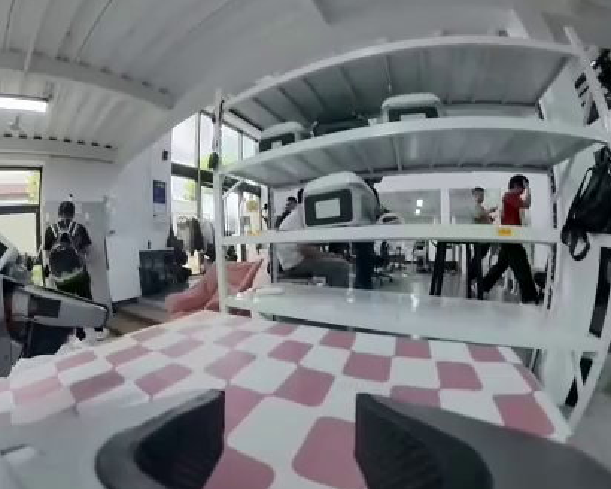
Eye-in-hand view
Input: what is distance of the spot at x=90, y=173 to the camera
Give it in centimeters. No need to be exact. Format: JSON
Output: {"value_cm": 282}
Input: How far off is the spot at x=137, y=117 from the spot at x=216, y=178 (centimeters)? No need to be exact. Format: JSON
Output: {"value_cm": 267}
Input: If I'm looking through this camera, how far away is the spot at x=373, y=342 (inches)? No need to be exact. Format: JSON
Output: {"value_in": 16}
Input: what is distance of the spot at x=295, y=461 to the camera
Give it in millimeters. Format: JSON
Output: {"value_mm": 148}
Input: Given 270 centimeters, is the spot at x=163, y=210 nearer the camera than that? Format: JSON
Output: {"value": false}
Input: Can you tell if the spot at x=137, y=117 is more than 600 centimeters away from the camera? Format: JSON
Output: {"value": false}
